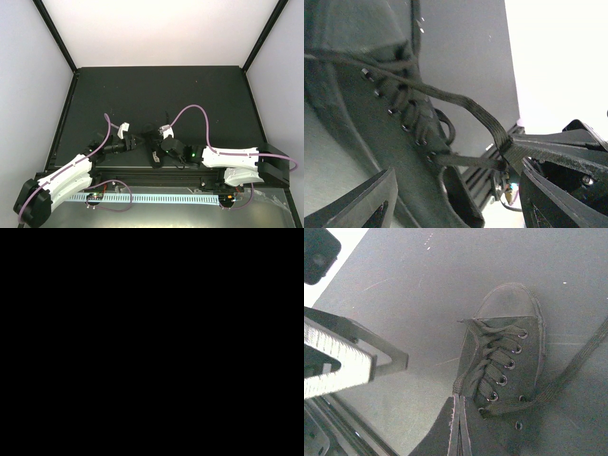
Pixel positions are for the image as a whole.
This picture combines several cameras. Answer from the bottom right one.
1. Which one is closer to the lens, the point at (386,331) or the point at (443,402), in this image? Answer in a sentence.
Pretty sure it's the point at (443,402).
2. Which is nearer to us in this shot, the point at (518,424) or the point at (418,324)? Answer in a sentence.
The point at (518,424) is the nearer one.
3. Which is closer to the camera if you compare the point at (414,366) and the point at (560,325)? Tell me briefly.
the point at (560,325)
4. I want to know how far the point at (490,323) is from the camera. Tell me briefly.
Roughly 19.3cm.
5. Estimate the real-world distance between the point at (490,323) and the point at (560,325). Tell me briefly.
Around 8.1cm.
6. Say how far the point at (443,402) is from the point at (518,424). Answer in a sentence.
That's roughly 10.2cm.
